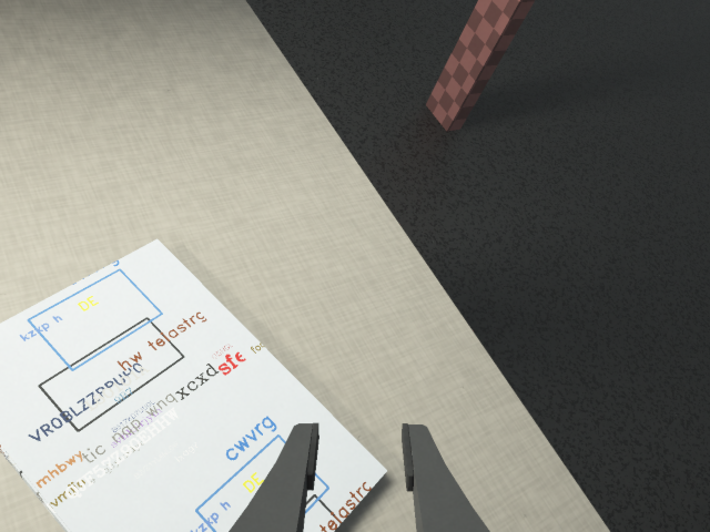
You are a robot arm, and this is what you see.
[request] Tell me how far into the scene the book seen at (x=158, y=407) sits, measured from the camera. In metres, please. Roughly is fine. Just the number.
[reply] 0.35
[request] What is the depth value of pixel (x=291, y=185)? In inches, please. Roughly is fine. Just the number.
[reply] 20
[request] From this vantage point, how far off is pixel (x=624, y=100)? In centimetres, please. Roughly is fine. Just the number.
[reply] 236
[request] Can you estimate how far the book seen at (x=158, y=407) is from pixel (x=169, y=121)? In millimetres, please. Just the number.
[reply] 249
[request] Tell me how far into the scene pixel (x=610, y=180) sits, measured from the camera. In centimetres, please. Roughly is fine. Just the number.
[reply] 201
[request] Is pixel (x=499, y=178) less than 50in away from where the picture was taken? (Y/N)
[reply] N
